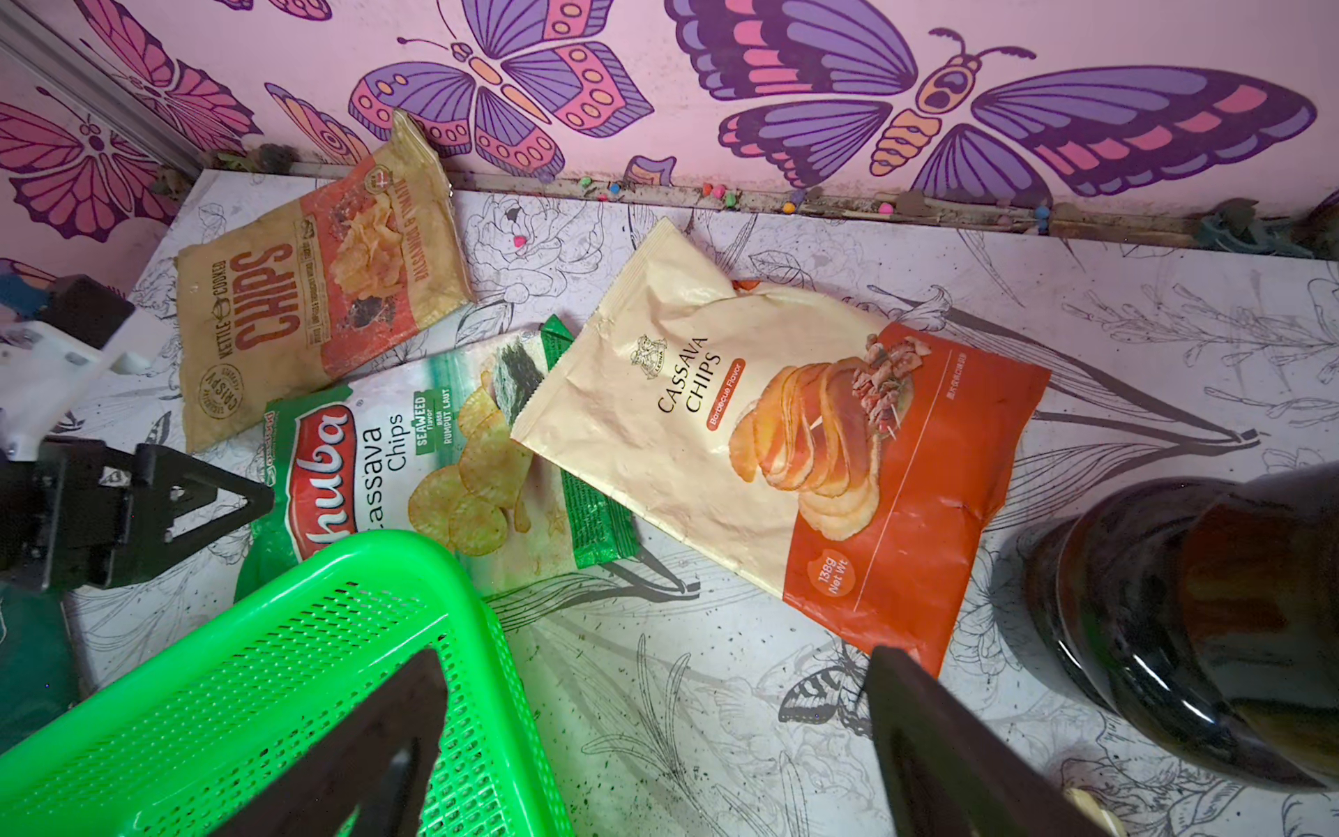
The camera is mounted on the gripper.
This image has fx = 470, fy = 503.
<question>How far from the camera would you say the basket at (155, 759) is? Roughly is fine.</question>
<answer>29 cm.</answer>
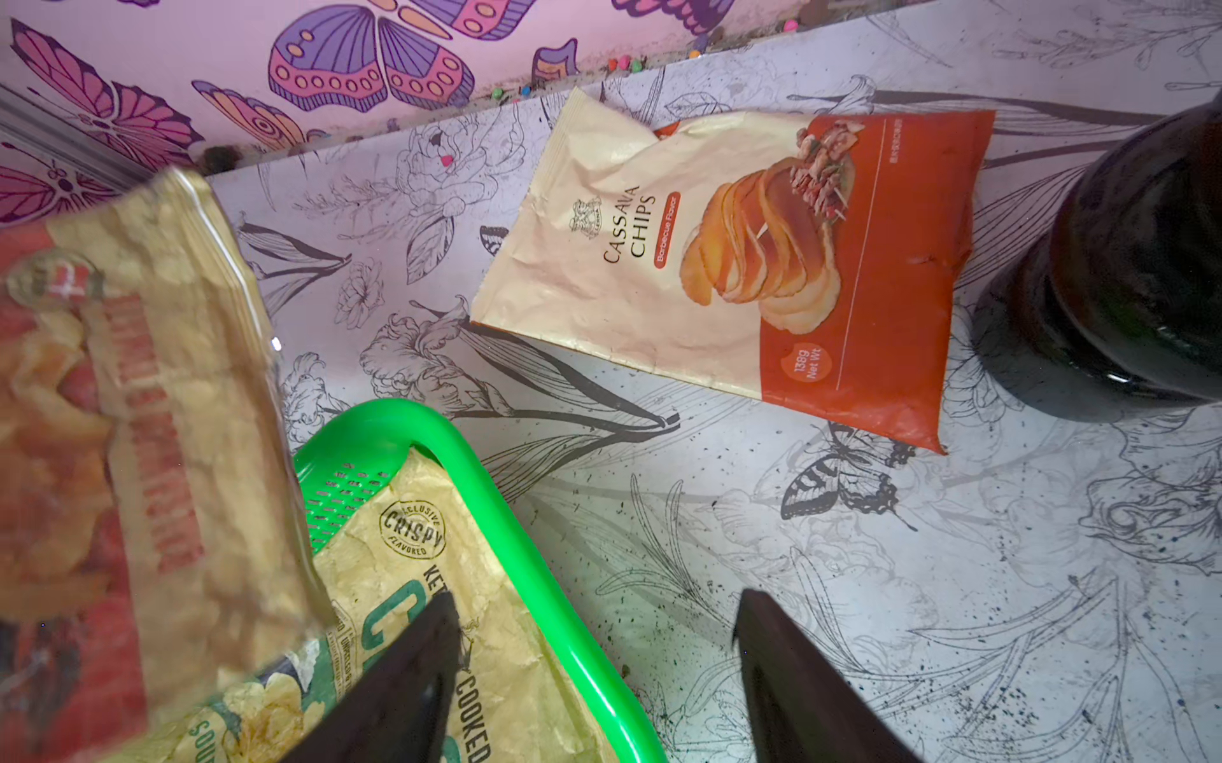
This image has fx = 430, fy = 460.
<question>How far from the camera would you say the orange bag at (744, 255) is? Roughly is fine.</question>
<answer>27 cm.</answer>
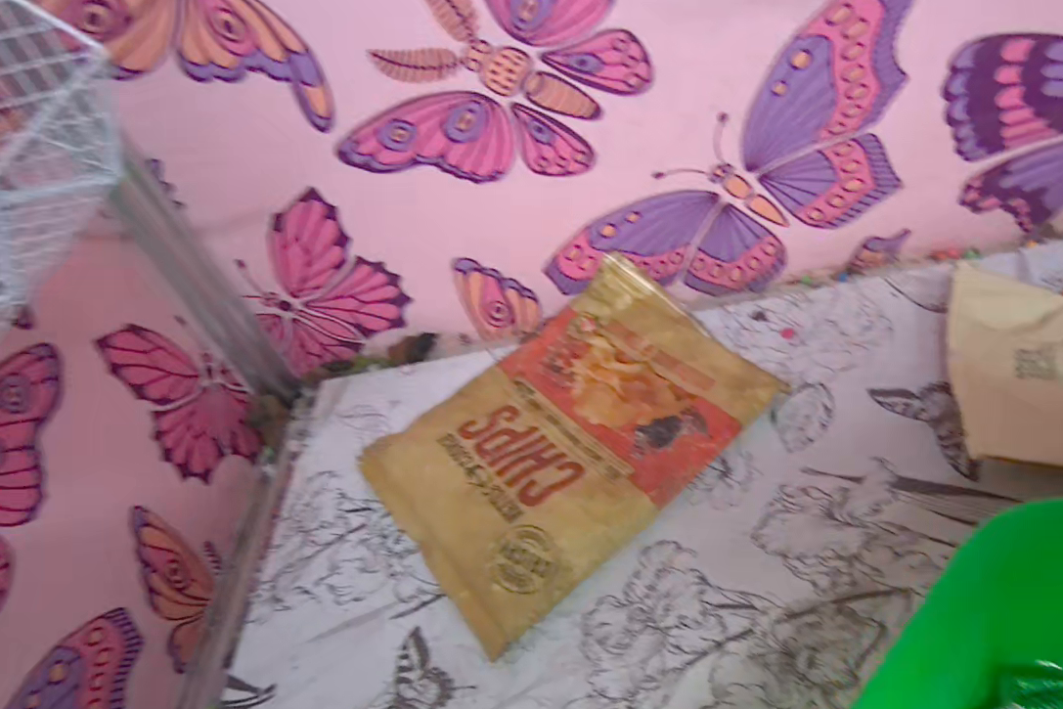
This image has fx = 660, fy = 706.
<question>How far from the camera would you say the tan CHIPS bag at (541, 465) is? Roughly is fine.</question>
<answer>49 cm.</answer>
